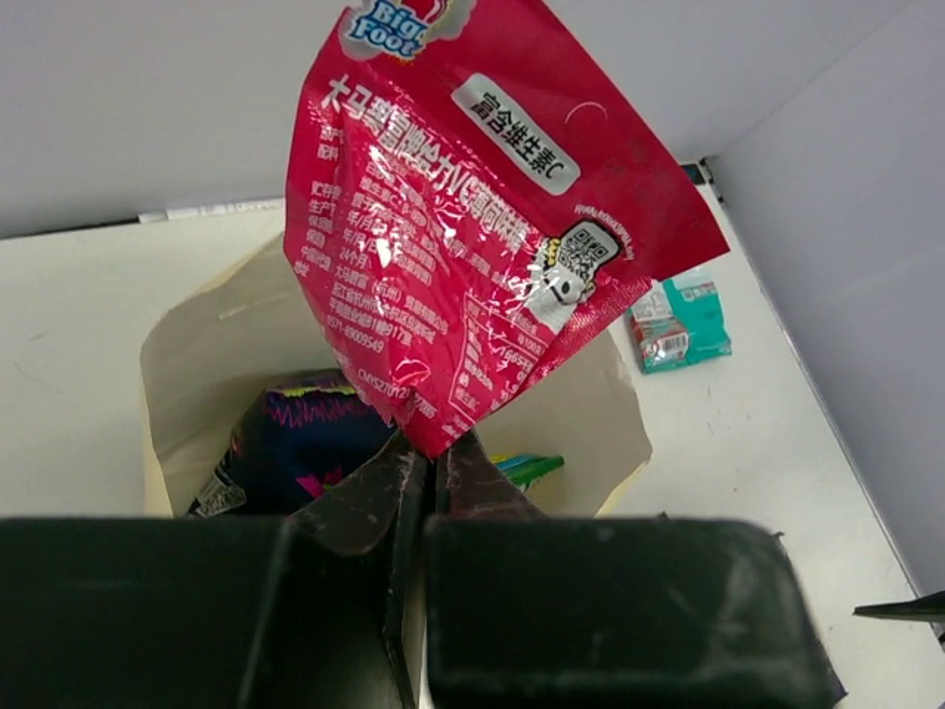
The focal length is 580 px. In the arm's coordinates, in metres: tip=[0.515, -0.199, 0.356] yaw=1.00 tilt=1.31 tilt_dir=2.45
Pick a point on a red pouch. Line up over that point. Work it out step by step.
Red pouch: at (488, 206)
Going straight down, the gripper lands at: (440, 425)
Offset right in the image ≈ -0.012 m (as if seen from straight overhead; perspective puts the point's pixel right of the landing spot)
Offset up in the image ≈ 0.024 m
Image right, in the arm's axes = (cos(yaw), sin(yaw)) = (cos(1.00), sin(1.00)) = (0.540, 0.841)
Image up, in the arm's axes = (-sin(yaw), cos(yaw)) = (-0.841, 0.540)
Move = offset right × image right + offset up × image up = -0.012 × (0.540, 0.841) + 0.024 × (-0.841, 0.540) = (-0.027, 0.003) m
Target = tip + move = (0.515, -0.199) + (-0.027, 0.003) = (0.488, -0.196) m
Length of the move = √((-0.027)² + 0.003²) = 0.027 m
Lined up before the move (within 0.02 m)? 0.027 ≥ 0.02, so no
